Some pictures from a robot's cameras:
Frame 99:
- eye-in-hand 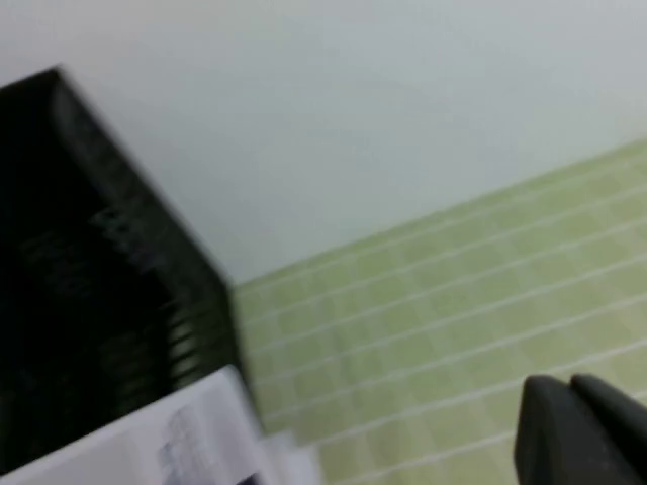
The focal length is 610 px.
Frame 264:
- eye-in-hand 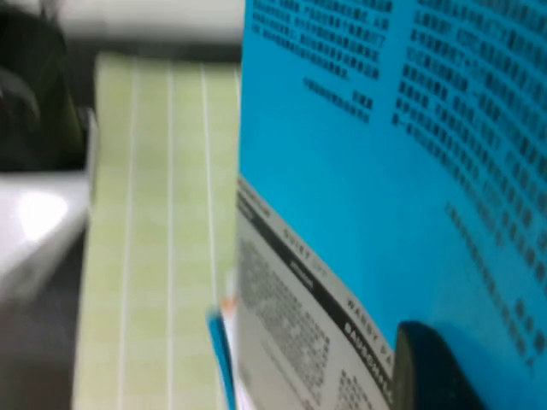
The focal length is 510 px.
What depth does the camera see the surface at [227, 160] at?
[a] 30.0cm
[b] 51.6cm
b
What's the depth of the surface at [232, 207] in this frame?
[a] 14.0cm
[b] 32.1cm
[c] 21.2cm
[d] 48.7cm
d
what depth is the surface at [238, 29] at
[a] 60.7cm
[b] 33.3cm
a
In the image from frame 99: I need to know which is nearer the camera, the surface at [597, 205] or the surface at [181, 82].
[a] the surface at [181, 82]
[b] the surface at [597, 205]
a
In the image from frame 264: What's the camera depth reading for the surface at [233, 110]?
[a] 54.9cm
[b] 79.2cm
a
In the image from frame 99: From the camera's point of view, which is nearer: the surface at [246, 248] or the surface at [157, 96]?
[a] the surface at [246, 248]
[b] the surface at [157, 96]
b
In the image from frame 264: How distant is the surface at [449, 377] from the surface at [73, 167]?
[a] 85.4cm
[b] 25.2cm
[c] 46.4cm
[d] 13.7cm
c
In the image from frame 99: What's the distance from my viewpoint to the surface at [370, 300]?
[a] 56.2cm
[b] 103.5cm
a
